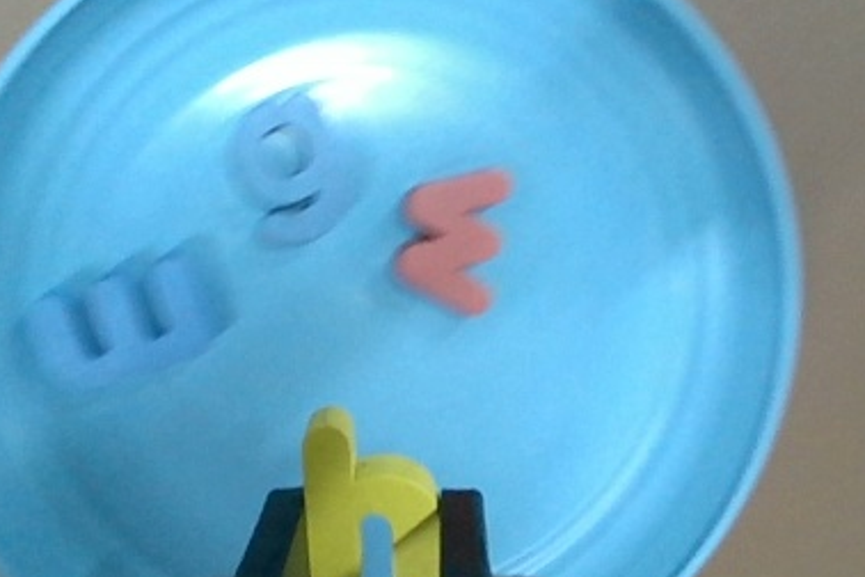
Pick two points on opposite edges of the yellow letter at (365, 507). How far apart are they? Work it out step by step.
Actual size ≈ 2.1 cm
Endpoints: (307, 510), (435, 504)
Size in the image = sqrt((435 - 307)^2 + (510 - 504)^2) = 128 px
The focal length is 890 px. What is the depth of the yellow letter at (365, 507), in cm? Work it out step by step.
Distance from the camera = focal length * actual size / size in the image = 890 * 2.1 / 128 = 14.6 cm
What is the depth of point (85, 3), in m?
0.17
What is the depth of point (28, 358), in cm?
19.7
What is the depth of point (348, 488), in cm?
14.3
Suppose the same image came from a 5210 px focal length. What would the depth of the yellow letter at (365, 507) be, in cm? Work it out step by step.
Distance from the camera = focal length * actual size / size in the image = 5210 * 2.1 / 128 = 85.5 cm
